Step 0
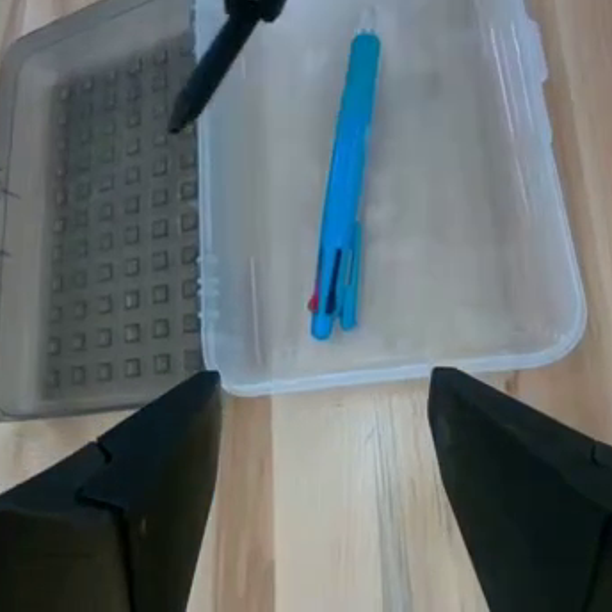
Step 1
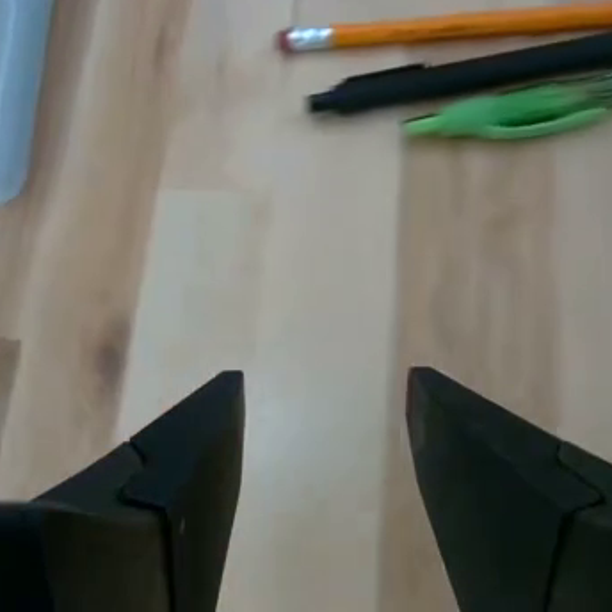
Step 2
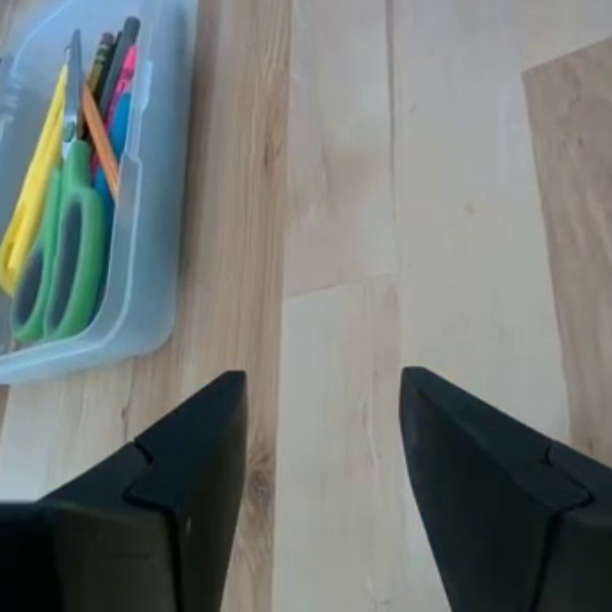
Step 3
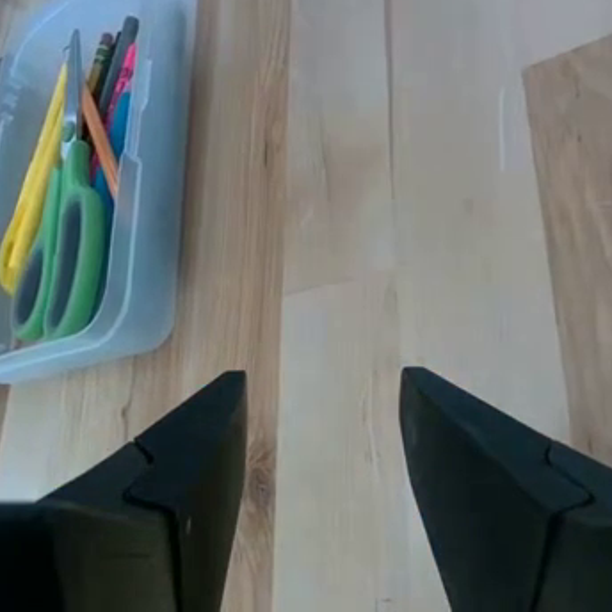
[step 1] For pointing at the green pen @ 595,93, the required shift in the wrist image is up.
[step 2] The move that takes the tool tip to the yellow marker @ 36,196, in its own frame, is 0.137 m left, 0.002 m up and 0.207 m forward.
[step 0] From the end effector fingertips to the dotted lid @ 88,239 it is 0.232 m.
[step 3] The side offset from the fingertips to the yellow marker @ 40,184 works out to 0.136 m left.
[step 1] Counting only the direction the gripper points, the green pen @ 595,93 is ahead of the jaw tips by 0.093 m.
